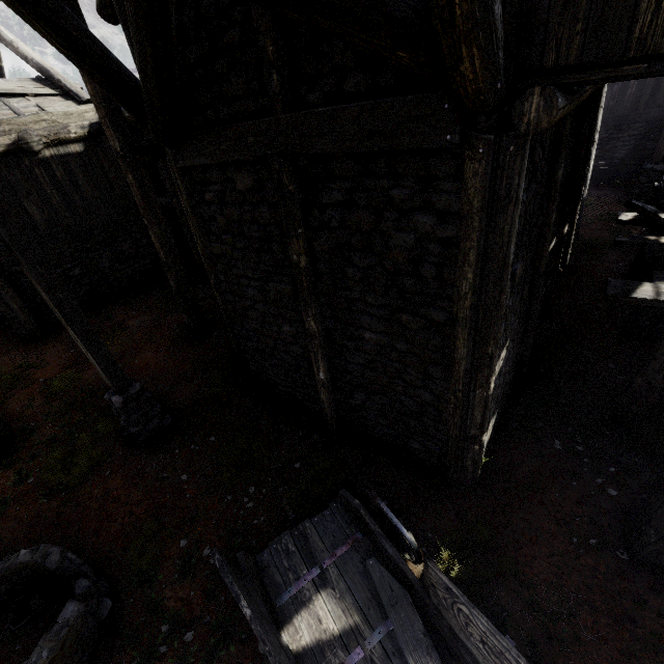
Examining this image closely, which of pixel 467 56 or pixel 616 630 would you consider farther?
pixel 616 630

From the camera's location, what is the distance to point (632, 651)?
371 centimetres

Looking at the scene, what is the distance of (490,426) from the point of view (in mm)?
5367

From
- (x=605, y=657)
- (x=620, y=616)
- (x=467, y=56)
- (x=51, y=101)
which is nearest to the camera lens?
(x=467, y=56)

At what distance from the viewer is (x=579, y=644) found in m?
3.81

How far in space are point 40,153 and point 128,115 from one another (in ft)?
8.92

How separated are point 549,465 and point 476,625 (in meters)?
3.34

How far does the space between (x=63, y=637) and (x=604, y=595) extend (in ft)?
21.4

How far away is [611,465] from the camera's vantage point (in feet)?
17.3

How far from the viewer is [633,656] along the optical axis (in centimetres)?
366

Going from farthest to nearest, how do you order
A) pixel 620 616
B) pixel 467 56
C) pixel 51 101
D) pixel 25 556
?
pixel 51 101 → pixel 25 556 → pixel 620 616 → pixel 467 56

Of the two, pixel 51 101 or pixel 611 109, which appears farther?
pixel 611 109

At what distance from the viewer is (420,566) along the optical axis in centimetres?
464

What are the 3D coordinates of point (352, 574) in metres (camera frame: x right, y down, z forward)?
(0.24, 2.92, 4.01)

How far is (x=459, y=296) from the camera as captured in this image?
3.62m

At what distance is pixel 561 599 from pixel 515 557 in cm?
60

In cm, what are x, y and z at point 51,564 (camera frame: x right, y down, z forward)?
(-390, 324, 462)

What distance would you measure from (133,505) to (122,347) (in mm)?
5072

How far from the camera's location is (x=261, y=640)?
3.24 meters

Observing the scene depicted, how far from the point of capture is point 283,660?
10.3 ft

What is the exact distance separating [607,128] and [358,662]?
1908 centimetres

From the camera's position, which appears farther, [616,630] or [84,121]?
[84,121]

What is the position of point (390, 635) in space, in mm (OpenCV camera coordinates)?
(616, 3189, 3488)
